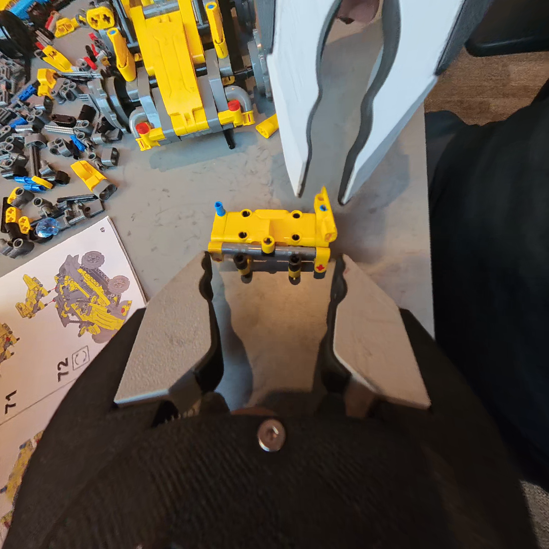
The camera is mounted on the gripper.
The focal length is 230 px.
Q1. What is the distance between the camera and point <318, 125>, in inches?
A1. 7.1

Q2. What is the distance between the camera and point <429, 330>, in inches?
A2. 5.4

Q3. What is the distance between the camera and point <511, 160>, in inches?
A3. 6.7

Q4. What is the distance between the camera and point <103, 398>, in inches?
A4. 2.4

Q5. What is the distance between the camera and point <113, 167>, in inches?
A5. 7.4

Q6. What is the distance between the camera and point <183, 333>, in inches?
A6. 3.1

